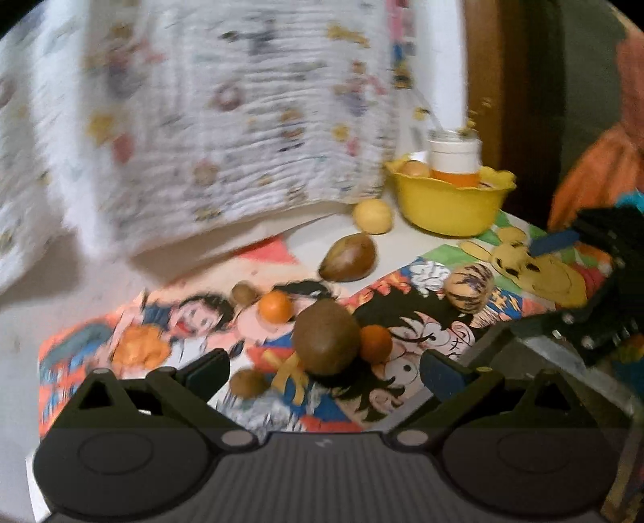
depth from camera for the surface at column 343, row 279
Report lengths in centimeters.
Answer:
About 34.7 centimeters.
what is distance of the surface at column 224, row 227 to the camera
Report lengths in centimeters.
Answer:
About 33.9 centimeters.
What's farther from the viewpoint: the surface at column 396, row 66 or the surface at column 310, row 387?
Answer:
The surface at column 396, row 66.
How far does the camera sit from the surface at column 170, row 314 in centimeters?
Answer:
About 31.1 centimeters.
Does the camera see the surface at column 542, row 303 at a greater distance than the surface at column 547, row 180? (yes/no)
Answer:
No.
Estimate the true distance between the surface at column 170, row 314 and the surface at column 343, row 279. Report lengths in centimeters.
Answer:
About 20.8 centimeters.
